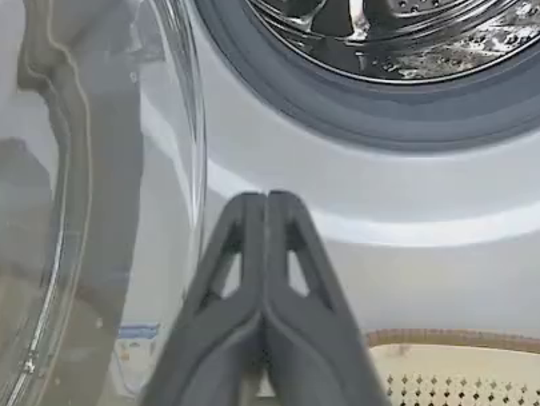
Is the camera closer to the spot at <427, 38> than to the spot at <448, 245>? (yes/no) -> no
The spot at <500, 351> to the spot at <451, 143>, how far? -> 0.194 m
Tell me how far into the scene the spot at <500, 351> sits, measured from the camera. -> 0.561 m
